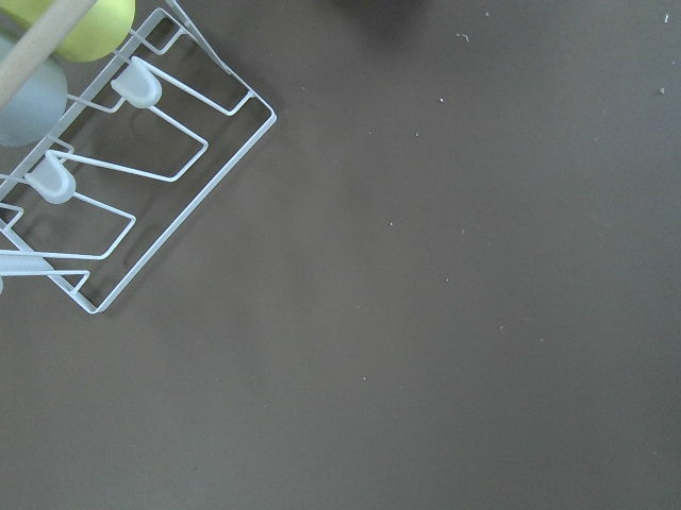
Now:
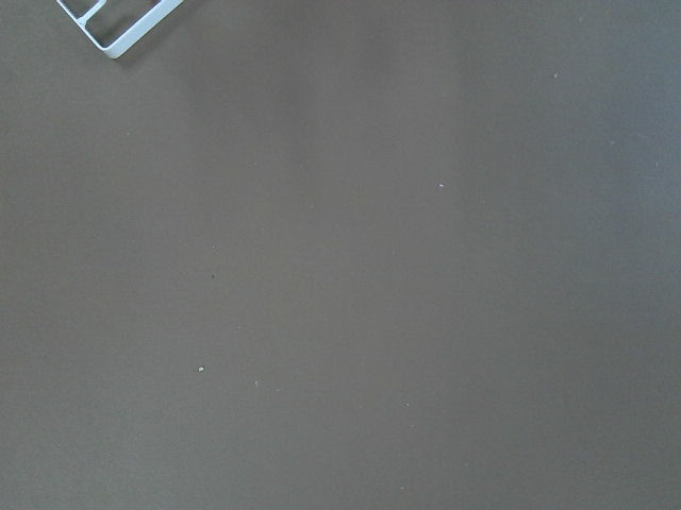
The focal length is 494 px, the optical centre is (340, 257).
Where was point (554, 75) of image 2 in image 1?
[446, 282]
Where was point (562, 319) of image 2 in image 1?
[475, 476]
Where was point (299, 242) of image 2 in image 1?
[257, 436]
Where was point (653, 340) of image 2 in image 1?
[555, 486]
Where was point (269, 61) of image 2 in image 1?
[218, 298]
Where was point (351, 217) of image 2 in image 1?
[296, 412]
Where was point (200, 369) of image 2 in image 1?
out of view
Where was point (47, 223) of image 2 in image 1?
[67, 440]
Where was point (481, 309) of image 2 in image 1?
[408, 475]
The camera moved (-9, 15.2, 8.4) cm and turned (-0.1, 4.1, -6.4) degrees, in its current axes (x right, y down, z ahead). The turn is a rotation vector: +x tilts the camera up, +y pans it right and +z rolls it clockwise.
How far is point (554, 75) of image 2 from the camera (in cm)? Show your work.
In image 1: (446, 282)
Lens distortion: small
Without the rotation = (446, 282) rotated by (0.1, -4.1, 6.4) degrees = (406, 290)
Disparity in y = 290 - 75 = 215 px
Pixels from centre = 290 - 257 = 33 px
Depth = (focal length * move down - pixels from centre * move ahead) / disparity = (494 * 15.2 - 33 * 8.4) / 215 = (7508.8 - 277.2) / 215 = 7231.6 / 215 = 33.6 cm
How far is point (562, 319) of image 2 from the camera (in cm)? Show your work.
In image 1: (475, 476)
Lens distortion: small
Without the rotation = (475, 476) rotated by (0.1, -4.1, 6.4) degrees = (413, 483)
Disparity in y = 483 - 319 = 164 px
Pixels from centre = 483 - 257 = 226 px
Depth = (focal length * move down - pixels from centre * move ahead) / disparity = (494 * 15.2 - 226 * 8.4) / 164 = (7508.8 - 1898.4) / 164 = 5610.4 / 164 = 34.2 cm
